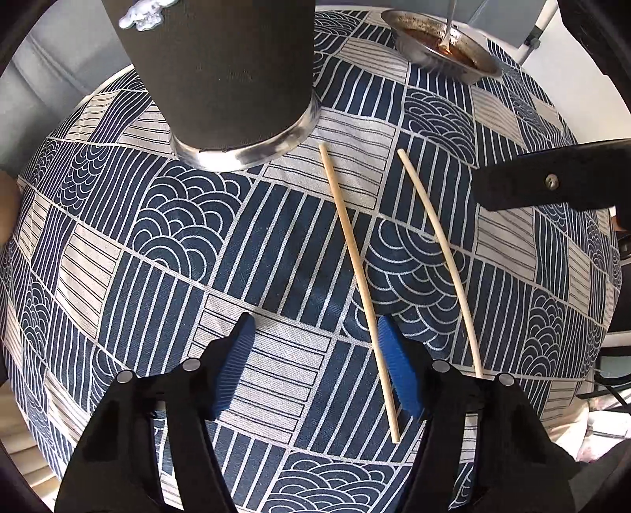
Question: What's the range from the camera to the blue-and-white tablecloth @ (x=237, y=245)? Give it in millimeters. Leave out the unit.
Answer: 131

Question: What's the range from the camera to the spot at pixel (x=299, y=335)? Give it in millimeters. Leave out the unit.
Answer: 122

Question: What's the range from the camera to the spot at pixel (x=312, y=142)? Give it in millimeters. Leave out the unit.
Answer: 148

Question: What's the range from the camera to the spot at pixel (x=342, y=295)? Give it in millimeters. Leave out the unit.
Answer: 127

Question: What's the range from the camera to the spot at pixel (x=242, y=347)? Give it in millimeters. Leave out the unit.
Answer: 94

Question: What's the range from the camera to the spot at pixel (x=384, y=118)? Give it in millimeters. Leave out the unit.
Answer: 157

